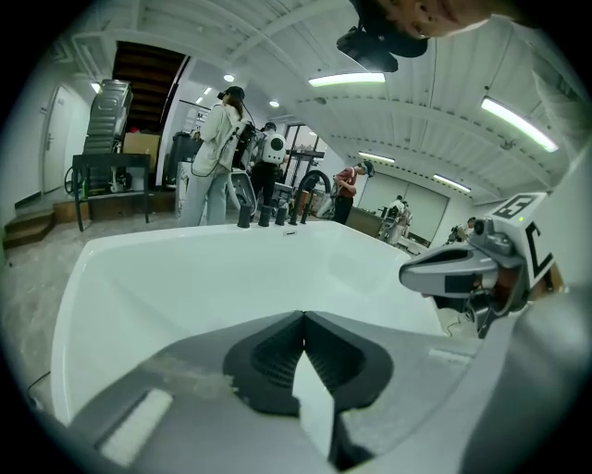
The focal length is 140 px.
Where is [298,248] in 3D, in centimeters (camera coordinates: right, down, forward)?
(-0.4, 4.8, 72.9)

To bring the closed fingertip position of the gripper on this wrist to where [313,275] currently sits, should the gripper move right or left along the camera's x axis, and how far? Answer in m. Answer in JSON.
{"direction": "right", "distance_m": 0.090}

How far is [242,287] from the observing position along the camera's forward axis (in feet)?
1.580

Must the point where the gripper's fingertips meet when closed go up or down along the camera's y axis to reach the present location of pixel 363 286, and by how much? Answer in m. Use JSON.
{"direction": "down", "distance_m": 0.321}

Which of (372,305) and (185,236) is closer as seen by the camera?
(185,236)

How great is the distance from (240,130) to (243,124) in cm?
6.4

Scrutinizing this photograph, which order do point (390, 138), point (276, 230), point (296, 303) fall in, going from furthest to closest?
point (390, 138), point (296, 303), point (276, 230)

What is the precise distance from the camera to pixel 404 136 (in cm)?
232.4

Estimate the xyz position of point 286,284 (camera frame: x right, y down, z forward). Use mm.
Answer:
(-67, 238, 714)

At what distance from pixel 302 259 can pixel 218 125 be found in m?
1.248

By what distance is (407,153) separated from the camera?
113.59 inches

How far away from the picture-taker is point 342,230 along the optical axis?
115.5 centimetres

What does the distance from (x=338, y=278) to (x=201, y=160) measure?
1528 millimetres

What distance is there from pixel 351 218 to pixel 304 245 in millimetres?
1341

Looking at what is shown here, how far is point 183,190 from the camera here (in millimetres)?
1475

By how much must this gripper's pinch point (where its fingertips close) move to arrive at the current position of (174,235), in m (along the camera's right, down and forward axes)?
(-0.326, -0.063, 0.179)

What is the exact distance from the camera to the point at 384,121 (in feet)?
7.154

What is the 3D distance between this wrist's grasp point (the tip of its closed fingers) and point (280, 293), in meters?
0.632

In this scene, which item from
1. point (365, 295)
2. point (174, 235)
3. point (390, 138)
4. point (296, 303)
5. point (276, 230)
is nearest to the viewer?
point (174, 235)

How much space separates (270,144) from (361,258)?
5.833 ft

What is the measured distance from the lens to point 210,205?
1246mm

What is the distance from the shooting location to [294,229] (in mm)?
676

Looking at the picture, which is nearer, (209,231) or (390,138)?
(209,231)

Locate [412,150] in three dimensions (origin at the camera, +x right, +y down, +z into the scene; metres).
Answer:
(2.935, -2.318, 2.680)

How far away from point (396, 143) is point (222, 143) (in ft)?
13.065

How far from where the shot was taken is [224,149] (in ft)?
3.223

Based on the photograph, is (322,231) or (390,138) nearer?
(322,231)
